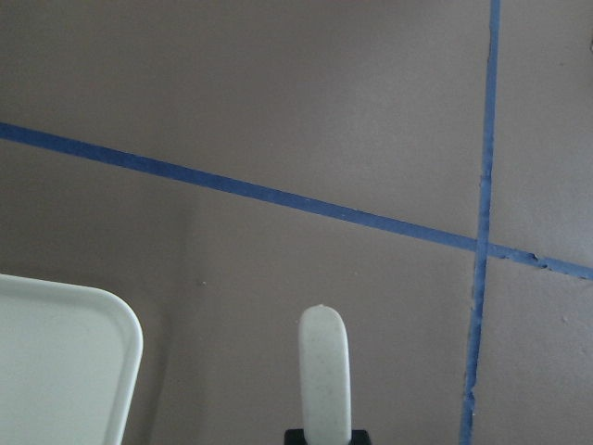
Subtracting the depth of the surface at (344, 381) from that of the surface at (70, 57) gives 0.12 metres.
From the lens, the surface at (299, 247) is about 0.29 metres away.
The surface at (255, 24) appears at a camera distance of 0.32 metres.
Between the surface at (402, 240) and the surface at (548, 83), the greater distance from the camera belongs to the surface at (548, 83).
From where the picture was taken, the surface at (334, 399) is about 0.15 metres away.
